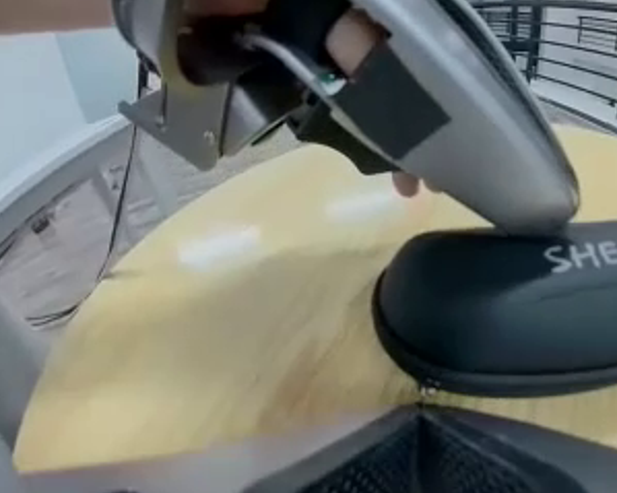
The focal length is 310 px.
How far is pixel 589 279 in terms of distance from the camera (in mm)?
75

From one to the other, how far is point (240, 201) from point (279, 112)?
0.17 meters

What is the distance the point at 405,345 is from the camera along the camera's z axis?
0.338ft

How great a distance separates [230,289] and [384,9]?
0.583 ft

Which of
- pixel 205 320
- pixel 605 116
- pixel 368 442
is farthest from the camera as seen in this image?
pixel 605 116

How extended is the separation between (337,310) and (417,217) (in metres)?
0.10

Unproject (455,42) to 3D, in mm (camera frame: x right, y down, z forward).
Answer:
(38, -59, 73)

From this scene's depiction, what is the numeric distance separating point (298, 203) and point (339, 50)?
183 mm

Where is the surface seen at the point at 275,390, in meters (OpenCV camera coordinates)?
(-0.018, 0.067, 0.143)

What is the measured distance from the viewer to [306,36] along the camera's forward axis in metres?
0.09

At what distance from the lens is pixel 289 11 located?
8.9cm

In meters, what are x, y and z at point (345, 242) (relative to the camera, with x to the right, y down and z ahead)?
(0.025, -0.003, 0.212)

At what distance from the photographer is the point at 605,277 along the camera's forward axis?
0.220 ft

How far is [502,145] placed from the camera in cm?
7.6

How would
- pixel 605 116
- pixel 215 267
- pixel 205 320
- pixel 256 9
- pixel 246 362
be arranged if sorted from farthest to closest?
pixel 605 116 > pixel 215 267 > pixel 205 320 > pixel 246 362 > pixel 256 9

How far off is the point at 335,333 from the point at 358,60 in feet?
0.41

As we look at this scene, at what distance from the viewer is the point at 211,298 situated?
0.20m

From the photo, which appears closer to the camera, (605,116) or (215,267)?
(215,267)

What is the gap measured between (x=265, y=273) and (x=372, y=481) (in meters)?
0.16

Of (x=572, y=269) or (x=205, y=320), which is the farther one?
(x=205, y=320)

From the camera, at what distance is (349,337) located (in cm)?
15.4

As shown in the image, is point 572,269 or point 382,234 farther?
point 382,234

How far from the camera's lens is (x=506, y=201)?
86 mm
